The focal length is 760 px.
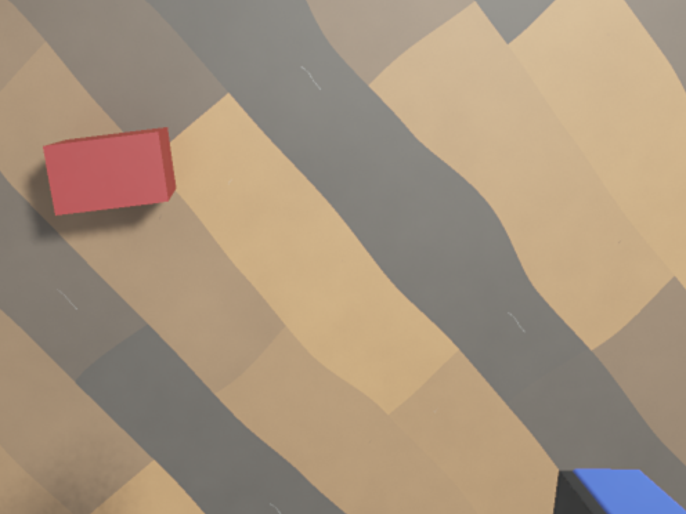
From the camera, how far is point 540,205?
1.213 ft

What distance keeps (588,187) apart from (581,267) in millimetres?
38

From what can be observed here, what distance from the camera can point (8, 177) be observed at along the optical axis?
1.092 ft

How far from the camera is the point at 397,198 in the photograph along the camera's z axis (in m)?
0.360

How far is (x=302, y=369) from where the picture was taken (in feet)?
1.219

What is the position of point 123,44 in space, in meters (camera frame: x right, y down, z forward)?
(-0.096, -0.094, 0.328)

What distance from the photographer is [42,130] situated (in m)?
0.331

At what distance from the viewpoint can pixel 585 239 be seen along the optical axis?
37.6cm

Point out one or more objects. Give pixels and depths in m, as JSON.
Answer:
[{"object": "block", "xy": [111, 170], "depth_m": 0.297}]

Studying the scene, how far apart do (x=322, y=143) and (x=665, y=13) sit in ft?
0.525

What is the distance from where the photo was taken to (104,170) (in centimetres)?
29.7

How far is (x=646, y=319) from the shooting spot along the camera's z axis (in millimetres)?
389

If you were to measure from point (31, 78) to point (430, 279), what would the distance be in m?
0.206

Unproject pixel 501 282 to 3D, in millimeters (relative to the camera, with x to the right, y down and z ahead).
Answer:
(75, 12, 375)
